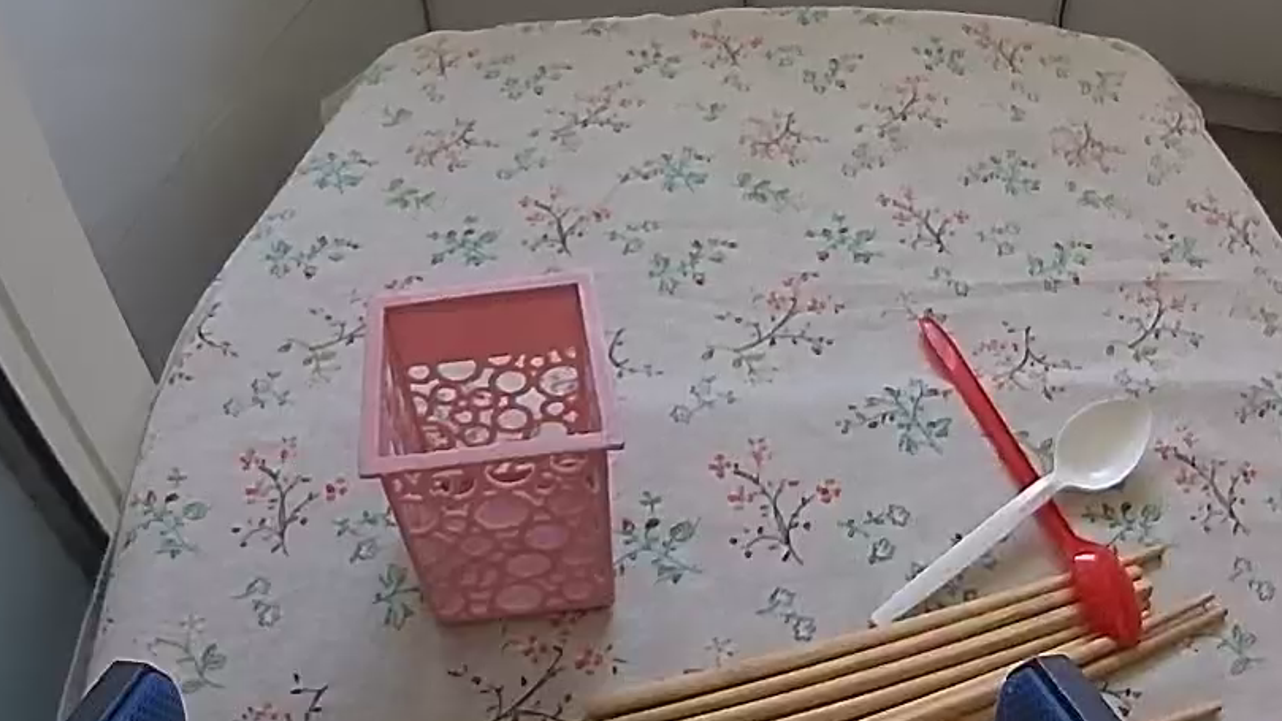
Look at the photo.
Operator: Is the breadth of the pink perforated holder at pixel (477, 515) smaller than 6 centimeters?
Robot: Nope.
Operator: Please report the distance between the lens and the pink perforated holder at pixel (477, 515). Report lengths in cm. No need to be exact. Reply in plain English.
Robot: The pink perforated holder at pixel (477, 515) has a depth from the camera of 31 centimeters.
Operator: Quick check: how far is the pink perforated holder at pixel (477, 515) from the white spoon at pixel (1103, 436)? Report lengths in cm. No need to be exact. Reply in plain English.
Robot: distance from the pink perforated holder at pixel (477, 515) to the white spoon at pixel (1103, 436) is roughly 27 centimeters
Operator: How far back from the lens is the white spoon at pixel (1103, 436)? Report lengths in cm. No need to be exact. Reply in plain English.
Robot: Looking through the camera, the white spoon at pixel (1103, 436) is about 39 centimeters away.
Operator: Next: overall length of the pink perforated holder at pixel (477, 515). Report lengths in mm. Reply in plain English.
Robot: The longest measurement of the pink perforated holder at pixel (477, 515) is around 118 millimeters.
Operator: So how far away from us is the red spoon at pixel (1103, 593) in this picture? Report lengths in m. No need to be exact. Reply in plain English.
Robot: From where the picture was taken, the red spoon at pixel (1103, 593) is about 0.33 meters away.
